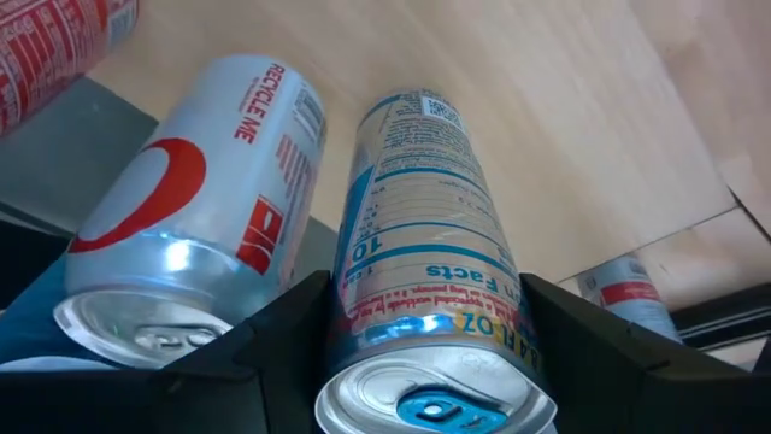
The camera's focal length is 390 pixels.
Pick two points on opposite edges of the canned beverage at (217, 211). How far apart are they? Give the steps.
Actual size: about 12.7 cm
Edges: (106, 356), (312, 89)
Apparent size = sqrt((312 - 106)^2 + (356 - 89)^2) = 337 px
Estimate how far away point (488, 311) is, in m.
0.078
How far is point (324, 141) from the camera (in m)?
0.190
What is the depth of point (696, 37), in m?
0.209
